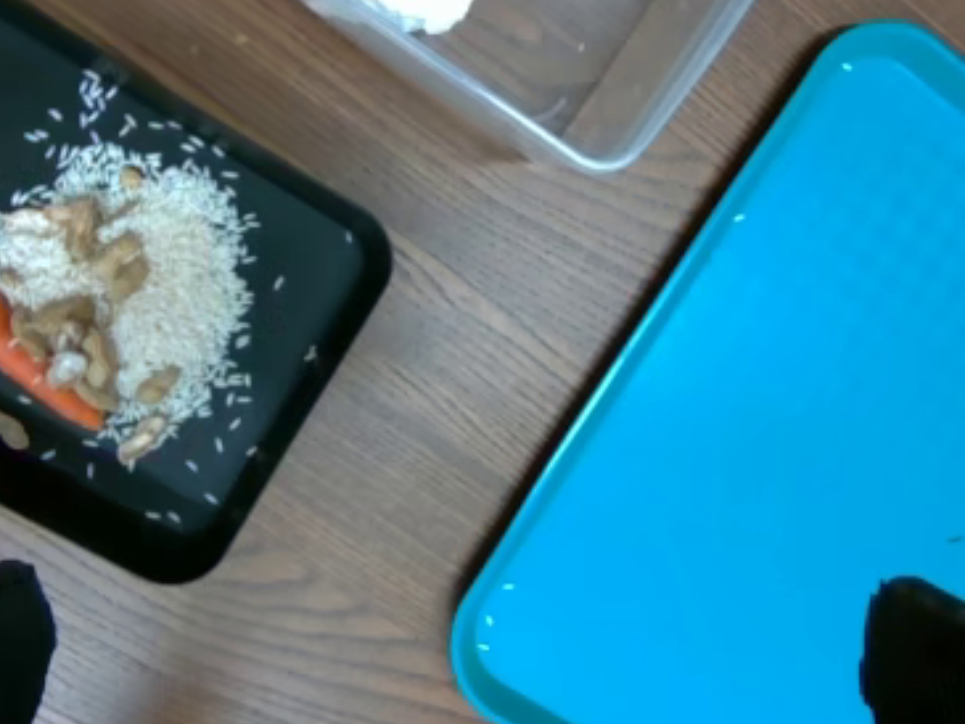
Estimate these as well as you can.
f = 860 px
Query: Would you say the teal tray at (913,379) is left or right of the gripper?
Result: Confirmed: right.
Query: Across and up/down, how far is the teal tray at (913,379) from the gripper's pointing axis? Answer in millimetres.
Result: You'd move 245 millimeters to the right and 168 millimeters down.
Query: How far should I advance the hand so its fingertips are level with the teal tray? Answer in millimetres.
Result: About 330 millimeters along the axis.
